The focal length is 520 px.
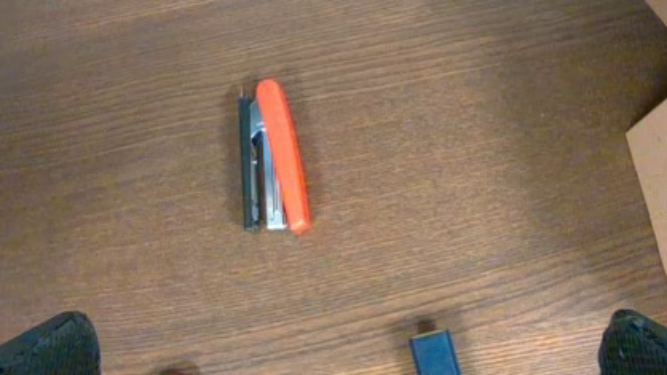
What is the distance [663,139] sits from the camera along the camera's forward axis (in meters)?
0.28

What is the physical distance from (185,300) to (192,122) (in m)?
0.13

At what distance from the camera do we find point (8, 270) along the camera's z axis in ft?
1.24

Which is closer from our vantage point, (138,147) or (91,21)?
(138,147)

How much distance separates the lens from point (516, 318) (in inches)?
12.38

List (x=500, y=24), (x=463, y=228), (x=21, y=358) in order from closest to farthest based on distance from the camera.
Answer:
(x=21, y=358)
(x=463, y=228)
(x=500, y=24)

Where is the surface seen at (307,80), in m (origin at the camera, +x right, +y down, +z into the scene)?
(-0.019, -0.078, 0.373)

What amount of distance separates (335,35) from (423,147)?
10.7 cm

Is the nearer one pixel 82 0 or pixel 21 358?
pixel 21 358

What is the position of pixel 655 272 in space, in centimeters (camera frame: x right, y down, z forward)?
(19.4, 5.1, 30.7)

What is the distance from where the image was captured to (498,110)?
34.4cm

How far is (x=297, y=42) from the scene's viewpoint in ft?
1.25

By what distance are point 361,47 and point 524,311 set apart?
0.21 metres

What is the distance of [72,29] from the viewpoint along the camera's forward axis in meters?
0.42

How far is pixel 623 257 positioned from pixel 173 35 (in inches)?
13.87

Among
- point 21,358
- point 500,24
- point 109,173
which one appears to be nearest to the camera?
point 21,358

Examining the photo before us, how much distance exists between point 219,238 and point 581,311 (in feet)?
0.77

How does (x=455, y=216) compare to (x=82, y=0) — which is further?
(x=82, y=0)

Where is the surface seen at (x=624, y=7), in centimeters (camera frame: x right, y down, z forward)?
(20.4, -12.6, 34.5)

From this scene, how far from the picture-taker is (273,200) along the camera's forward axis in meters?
0.34

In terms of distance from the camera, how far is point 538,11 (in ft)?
1.17

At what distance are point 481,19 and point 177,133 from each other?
0.23 meters

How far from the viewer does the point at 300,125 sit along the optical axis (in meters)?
0.37
